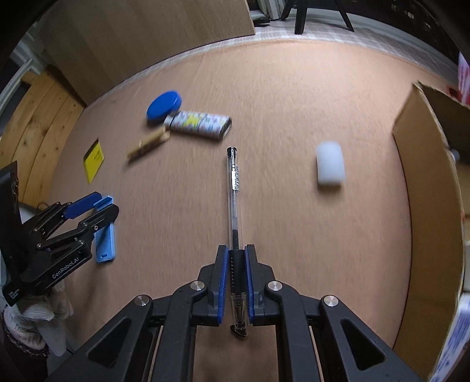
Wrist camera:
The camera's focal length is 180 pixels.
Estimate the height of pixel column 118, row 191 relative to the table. About 0.0 cm
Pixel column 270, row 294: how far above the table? About 4.9 cm
